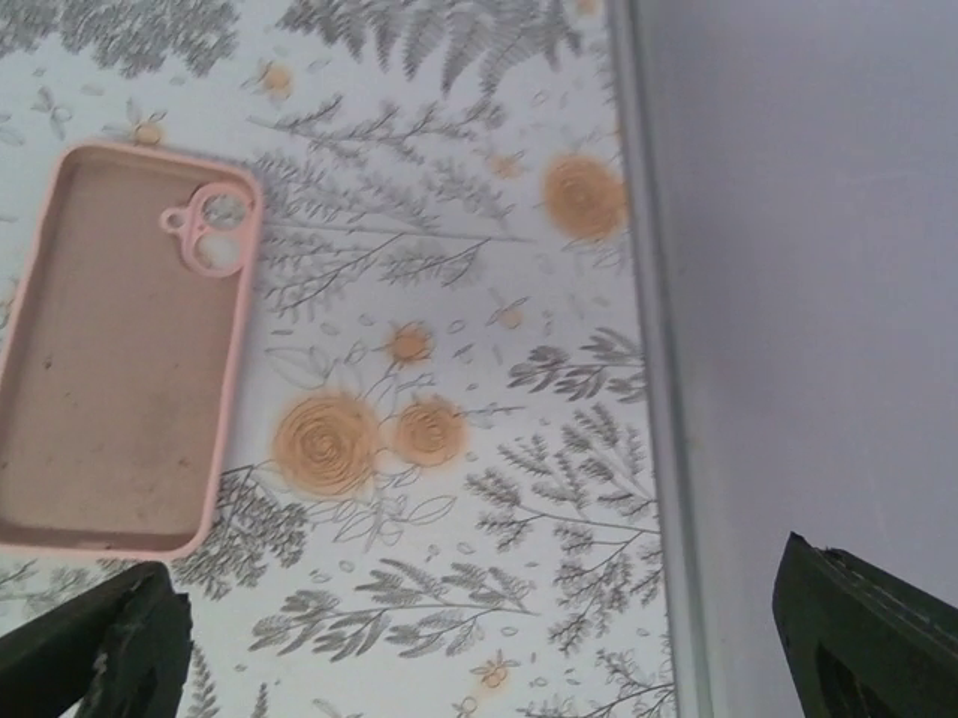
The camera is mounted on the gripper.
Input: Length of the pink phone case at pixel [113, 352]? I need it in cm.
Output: roughly 15.6 cm
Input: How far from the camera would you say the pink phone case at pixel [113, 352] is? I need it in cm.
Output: roughly 23.7 cm
